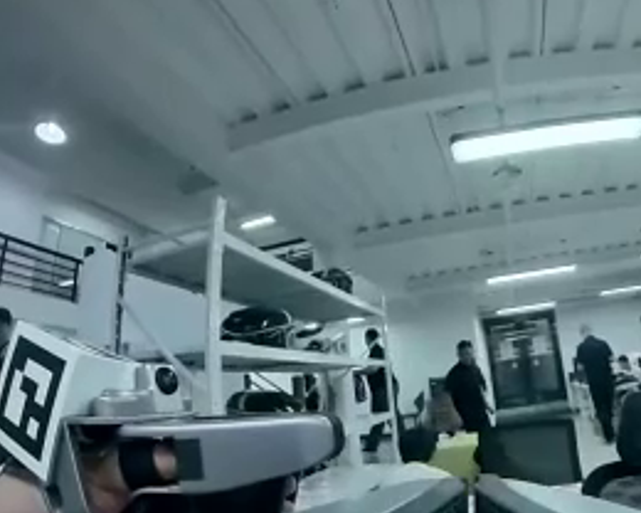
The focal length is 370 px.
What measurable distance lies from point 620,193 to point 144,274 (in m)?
4.00

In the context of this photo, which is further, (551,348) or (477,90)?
(551,348)

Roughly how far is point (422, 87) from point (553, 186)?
193.4 centimetres

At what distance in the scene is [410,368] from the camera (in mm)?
4613

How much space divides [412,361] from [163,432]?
4772 mm

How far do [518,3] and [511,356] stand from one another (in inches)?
162.59

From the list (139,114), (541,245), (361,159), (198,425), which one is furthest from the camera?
(541,245)

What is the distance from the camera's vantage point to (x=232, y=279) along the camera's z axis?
205.2 cm

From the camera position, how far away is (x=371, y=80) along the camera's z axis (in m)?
2.13

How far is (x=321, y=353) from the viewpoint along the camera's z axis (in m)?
2.09

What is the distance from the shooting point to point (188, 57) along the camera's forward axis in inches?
79.55

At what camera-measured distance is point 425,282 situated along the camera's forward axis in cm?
450.4

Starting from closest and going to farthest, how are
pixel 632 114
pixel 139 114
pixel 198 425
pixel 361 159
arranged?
1. pixel 198 425
2. pixel 632 114
3. pixel 139 114
4. pixel 361 159

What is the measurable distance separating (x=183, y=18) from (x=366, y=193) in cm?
204.3

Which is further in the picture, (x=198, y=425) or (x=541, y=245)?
(x=541, y=245)

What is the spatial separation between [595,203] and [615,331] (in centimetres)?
195.7

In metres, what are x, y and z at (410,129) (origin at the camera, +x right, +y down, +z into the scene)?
(0.579, -0.894, 2.519)

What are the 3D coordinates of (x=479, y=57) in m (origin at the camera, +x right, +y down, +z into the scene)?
(0.801, -1.142, 1.849)

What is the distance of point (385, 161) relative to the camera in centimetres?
292.2

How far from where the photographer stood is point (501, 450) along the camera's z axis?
1.45m

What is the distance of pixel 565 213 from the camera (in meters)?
3.15

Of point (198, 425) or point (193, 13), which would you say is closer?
point (198, 425)

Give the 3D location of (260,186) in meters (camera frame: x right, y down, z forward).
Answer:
(-0.451, -0.512, 2.891)
